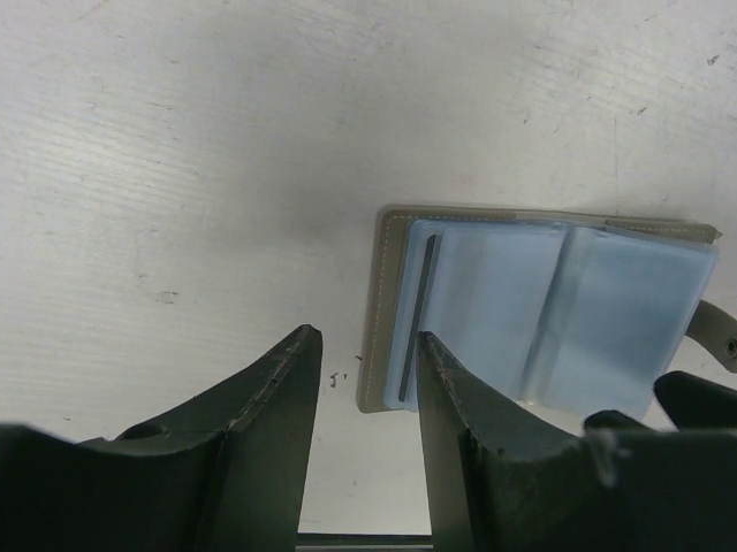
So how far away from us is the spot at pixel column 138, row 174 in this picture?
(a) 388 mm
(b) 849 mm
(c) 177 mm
(c) 177 mm
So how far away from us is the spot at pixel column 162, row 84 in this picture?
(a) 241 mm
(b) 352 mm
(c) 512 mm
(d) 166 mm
(d) 166 mm
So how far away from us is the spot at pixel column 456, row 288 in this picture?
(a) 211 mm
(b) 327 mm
(a) 211 mm
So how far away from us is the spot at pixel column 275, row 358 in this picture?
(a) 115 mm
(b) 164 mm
(a) 115 mm
